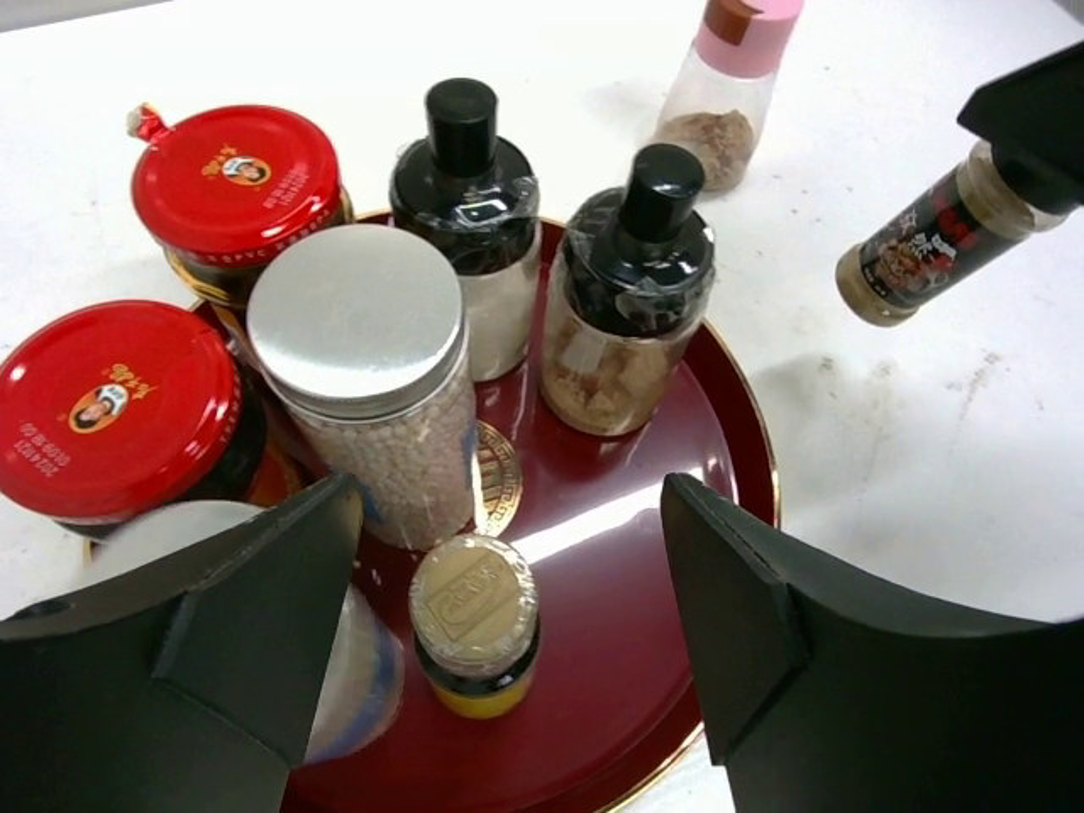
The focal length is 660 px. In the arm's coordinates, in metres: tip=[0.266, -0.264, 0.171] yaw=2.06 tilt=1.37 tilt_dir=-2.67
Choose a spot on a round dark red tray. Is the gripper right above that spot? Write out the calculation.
Round dark red tray: at (607, 718)
Going straight down, the gripper lands at: (490, 624)
Error right in the picture ~ 0.050 m
Error up in the picture ~ -0.038 m
Picture right, in the arm's axes = (cos(yaw), sin(yaw)) = (cos(2.06), sin(2.06)) = (-0.470, 0.883)
Picture up, in the arm's axes = (-sin(yaw), cos(yaw)) = (-0.883, -0.470)
Move = error right * picture right + error up * picture up = 0.050 * (-0.470, 0.883) + (-0.038) * (-0.883, -0.470) = (0.010, 0.062) m
New position = tip + move = (0.266, -0.264) + (0.010, 0.062) = (0.276, -0.202) m
Length of the move = sqrt(0.010**2 + 0.062**2) = 0.063 m
Lined up (within 0.02 m)? 0.063 >= 0.02, so no
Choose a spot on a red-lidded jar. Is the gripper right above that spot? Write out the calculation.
Red-lidded jar: at (129, 407)
Going straight down, the gripper lands at: (490, 624)
Error right in the picture ~ -0.101 m
Error up in the picture ~ 0.029 m
Picture right, in the arm's axes = (cos(yaw), sin(yaw)) = (cos(2.06), sin(2.06)) = (-0.470, 0.883)
Picture up, in the arm's axes = (-sin(yaw), cos(yaw)) = (-0.883, -0.470)
Move = error right * picture right + error up * picture up = -0.101 * (-0.470, 0.883) + 0.029 * (-0.883, -0.470) = (0.022, -0.103) m
New position = tip + move = (0.266, -0.264) + (0.022, -0.103) = (0.288, -0.367) m
Length of the move = sqrt(0.022**2 + (-0.103)**2) = 0.105 m
Lined up (within 0.02 m)? 0.105 >= 0.02, so no
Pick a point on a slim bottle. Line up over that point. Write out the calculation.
Slim bottle: at (713, 117)
Going straight down, the gripper lands at: (490, 624)
Error right in the picture ~ 0.117 m
Error up in the picture ~ 0.264 m
Picture right, in the arm's axes = (cos(yaw), sin(yaw)) = (cos(2.06), sin(2.06)) = (-0.470, 0.883)
Picture up, in the arm's axes = (-sin(yaw), cos(yaw)) = (-0.883, -0.470)
Move = error right * picture right + error up * picture up = 0.117 * (-0.470, 0.883) + 0.264 * (-0.883, -0.470) = (-0.288, -0.021) m
New position = tip + move = (0.266, -0.264) + (-0.288, -0.021) = (-0.022, -0.285) m
Length of the move = sqrt((-0.288)**2 + (-0.021)**2) = 0.289 m
Lined up before the move (within 0.02 m)? 0.289 >= 0.02, so no
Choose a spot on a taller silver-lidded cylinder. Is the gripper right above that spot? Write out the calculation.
Taller silver-lidded cylinder: at (356, 312)
Going straight down, the gripper lands at: (490, 624)
Error right in the picture ~ -0.041 m
Error up in the picture ~ 0.051 m
Picture right, in the arm's axes = (cos(yaw), sin(yaw)) = (cos(2.06), sin(2.06)) = (-0.470, 0.883)
Picture up, in the arm's axes = (-sin(yaw), cos(yaw)) = (-0.883, -0.470)
Move = error right * picture right + error up * picture up = -0.041 * (-0.470, 0.883) + 0.051 * (-0.883, -0.470) = (-0.026, -0.060) m
New position = tip + move = (0.266, -0.264) + (-0.026, -0.060) = (0.240, -0.324) m
Length of the move = sqrt((-0.026)**2 + (-0.060)**2) = 0.065 m
Lined up (within 0.02 m)? 0.065 >= 0.02, so no
